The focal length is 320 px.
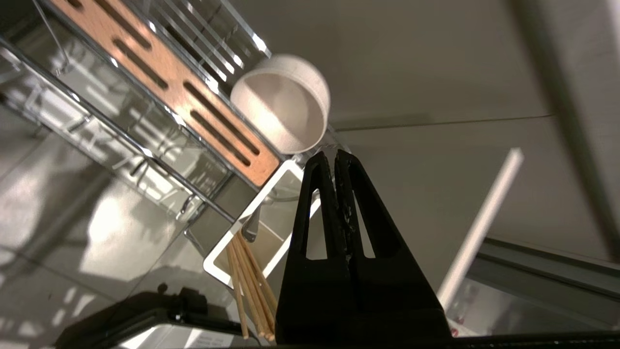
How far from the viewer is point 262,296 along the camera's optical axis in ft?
1.130

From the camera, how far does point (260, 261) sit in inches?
15.05

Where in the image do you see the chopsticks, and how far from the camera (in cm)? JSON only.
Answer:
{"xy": [249, 286], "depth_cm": 35.3}

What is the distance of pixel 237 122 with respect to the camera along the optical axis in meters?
0.357

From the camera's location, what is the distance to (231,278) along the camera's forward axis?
1.196 feet

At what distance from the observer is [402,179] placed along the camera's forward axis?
1.253ft

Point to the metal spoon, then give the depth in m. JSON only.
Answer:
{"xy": [250, 228], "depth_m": 0.379}

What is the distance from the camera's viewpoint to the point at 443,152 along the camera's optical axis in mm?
362

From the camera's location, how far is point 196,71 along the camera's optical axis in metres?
0.334

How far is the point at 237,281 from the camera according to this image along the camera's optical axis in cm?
35.8

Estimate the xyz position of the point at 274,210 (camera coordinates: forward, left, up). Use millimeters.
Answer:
(398, 43, -39)

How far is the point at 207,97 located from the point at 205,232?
16.6cm

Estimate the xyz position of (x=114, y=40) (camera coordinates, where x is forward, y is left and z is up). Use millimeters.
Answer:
(299, 186, 133)
